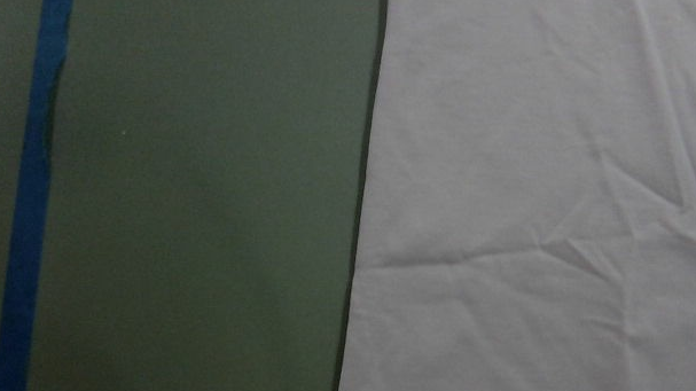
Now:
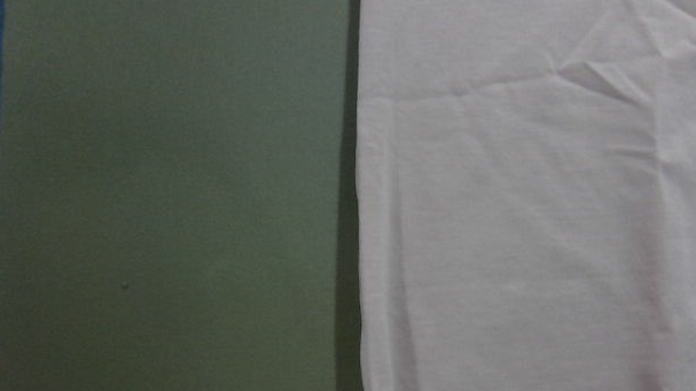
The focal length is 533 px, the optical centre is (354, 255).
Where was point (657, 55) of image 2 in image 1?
[631, 235]
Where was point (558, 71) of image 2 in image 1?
[542, 246]
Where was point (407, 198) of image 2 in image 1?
[400, 356]
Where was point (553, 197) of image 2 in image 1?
[531, 361]
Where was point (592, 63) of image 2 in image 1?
[571, 240]
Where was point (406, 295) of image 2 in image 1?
out of view
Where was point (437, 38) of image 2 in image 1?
[435, 212]
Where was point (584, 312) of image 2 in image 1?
out of view
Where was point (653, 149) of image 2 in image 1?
[621, 323]
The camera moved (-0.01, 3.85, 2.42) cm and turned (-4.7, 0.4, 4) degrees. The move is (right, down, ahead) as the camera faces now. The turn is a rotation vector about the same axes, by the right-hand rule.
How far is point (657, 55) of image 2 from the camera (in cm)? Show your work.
Same point in image 1: (631, 235)
Lens distortion: small
Corrected for the turn = (631, 235) rotated by (4.7, -0.4, -4) degrees = (625, 172)
Disparity in y = 172 − 55 = 117 px
Pixels from centre = 172 − 255 = -83 px
Depth = (focal length × move down − pixels from centre × move ahead) / disparity = (533 × 3.85 − (-83) × 2.42) / 117 = (2052.05 − (-200.86)) / 117 = 2252.91 / 117 = 19.3 cm
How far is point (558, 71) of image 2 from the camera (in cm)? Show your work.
Same point in image 1: (542, 246)
Lens distortion: small
Corrected for the turn = (542, 246) rotated by (4.7, -0.4, -4) degrees = (536, 189)
Disparity in y = 189 − 71 = 118 px
Pixels from centre = 189 − 255 = -66 px
Depth = (focal length × move down − pixels from centre × move ahead) / disparity = (533 × 3.85 − (-66) × 2.42) / 118 = (2052.05 − (-159.72)) / 118 = 2211.77 / 118 = 18.7 cm
